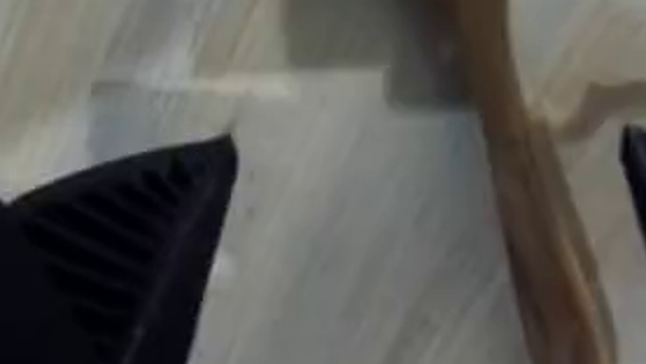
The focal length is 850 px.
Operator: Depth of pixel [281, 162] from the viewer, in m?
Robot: About 0.255 m.
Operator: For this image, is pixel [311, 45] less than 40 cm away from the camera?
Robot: yes
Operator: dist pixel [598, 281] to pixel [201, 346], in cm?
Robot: 12.7 cm or so.
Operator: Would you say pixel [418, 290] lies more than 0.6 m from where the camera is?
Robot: no
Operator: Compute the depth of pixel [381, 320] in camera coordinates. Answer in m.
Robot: About 0.276 m from the camera.
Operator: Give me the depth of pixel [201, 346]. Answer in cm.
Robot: Somewhere near 28.5 cm.
